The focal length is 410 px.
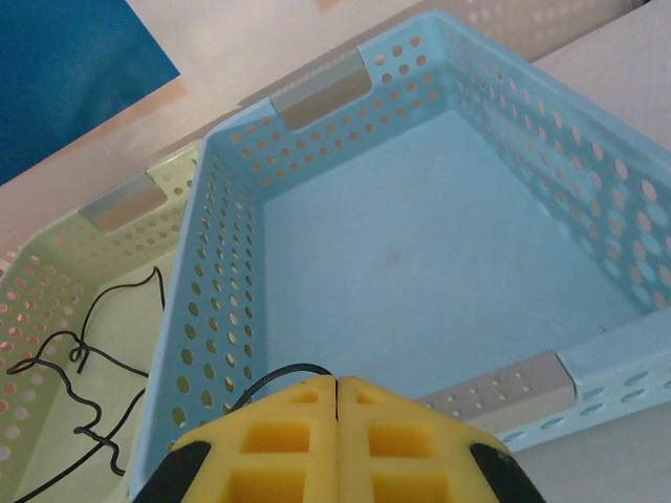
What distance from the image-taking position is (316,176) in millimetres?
371

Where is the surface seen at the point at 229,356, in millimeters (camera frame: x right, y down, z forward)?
(-57, 58, 225)

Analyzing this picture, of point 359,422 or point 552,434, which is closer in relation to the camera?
point 359,422

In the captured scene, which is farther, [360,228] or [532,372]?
[360,228]

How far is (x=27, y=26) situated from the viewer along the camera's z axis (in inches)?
12.33

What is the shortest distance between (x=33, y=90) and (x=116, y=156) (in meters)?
0.080

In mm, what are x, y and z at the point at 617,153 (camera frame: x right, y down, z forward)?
(104, -36, 150)

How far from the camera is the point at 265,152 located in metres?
0.353

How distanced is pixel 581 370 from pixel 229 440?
87mm

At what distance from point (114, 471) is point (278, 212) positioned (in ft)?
0.727

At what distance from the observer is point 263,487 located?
6.0 centimetres

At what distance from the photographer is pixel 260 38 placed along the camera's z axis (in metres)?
0.341

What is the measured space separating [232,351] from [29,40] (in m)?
0.300

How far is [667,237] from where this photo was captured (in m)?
0.139

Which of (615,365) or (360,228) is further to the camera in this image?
(360,228)

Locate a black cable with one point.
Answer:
[275,374]

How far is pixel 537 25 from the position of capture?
1.195 feet

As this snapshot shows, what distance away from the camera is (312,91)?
32.9cm
